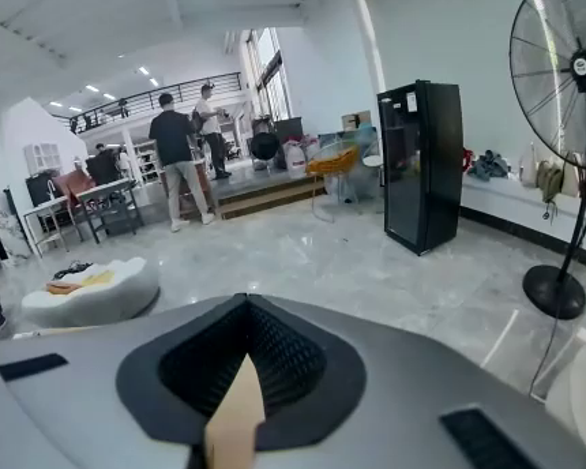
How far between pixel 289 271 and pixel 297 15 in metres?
3.729

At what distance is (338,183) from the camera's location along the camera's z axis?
2422mm

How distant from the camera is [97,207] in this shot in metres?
2.396

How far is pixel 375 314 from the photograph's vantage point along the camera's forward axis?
104.3 cm

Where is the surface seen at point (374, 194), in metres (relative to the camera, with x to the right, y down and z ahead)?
(1.004, -0.466, 2.492)

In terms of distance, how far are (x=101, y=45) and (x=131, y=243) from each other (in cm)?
295.4

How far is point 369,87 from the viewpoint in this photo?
6.681 feet

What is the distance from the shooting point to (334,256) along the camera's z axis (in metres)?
1.541

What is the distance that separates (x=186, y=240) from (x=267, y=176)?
5.939 ft

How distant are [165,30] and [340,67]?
8.348 feet

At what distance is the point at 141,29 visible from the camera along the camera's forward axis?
145.8 cm

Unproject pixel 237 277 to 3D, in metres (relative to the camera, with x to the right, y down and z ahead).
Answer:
(-0.387, 0.317, 1.456)

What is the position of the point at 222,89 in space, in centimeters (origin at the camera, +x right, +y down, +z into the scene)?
(-179.0, -391.8, 447.8)

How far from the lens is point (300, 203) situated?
2662 mm

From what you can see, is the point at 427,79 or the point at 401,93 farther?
the point at 427,79

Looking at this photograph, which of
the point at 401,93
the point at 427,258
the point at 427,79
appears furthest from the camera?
the point at 427,79

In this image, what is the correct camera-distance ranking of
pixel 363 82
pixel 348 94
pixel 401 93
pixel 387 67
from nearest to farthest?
pixel 401 93
pixel 387 67
pixel 363 82
pixel 348 94

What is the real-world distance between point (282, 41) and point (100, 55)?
11.218 ft

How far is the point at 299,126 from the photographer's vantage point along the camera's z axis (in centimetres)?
326.4

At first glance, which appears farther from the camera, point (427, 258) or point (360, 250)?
point (360, 250)

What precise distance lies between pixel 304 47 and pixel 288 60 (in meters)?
0.807

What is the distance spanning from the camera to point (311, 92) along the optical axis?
3.102 metres
